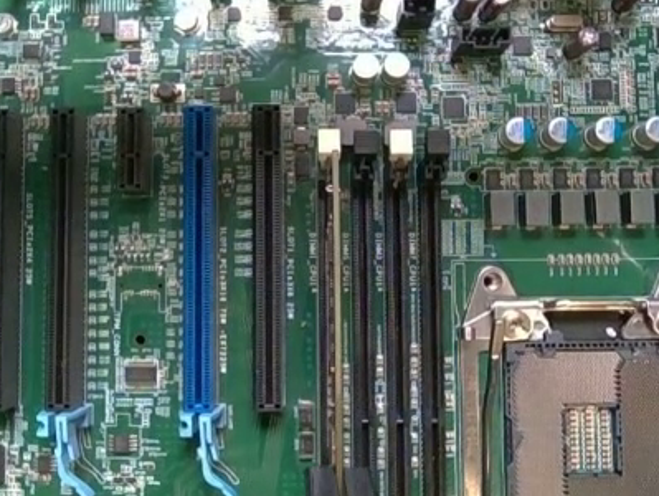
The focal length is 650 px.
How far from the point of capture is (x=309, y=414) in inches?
7.78

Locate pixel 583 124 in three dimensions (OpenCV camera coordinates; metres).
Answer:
(0.079, -0.038, 0.206)

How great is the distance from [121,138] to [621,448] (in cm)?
17.8

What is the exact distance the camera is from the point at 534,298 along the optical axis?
7.93 inches

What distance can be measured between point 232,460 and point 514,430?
0.281ft

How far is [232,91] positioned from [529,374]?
126 mm

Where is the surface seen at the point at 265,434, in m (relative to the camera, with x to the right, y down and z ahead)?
(-0.020, 0.056, 0.197)

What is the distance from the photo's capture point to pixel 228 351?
0.650 feet

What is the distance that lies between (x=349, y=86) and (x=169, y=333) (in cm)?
9.5

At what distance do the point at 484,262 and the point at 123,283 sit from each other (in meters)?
0.112

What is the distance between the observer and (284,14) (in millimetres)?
205

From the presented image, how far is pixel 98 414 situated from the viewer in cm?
19.5

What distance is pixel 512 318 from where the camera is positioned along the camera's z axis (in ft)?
0.653

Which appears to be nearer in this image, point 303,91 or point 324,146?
point 324,146

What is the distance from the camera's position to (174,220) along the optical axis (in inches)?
7.87

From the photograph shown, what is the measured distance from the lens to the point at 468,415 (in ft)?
0.652

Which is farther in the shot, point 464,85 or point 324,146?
point 464,85

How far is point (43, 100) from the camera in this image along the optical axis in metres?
0.200

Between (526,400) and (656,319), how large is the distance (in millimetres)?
46

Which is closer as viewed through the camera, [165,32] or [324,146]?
[324,146]

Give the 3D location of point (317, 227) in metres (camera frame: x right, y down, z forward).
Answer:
(-0.004, -0.006, 0.201)
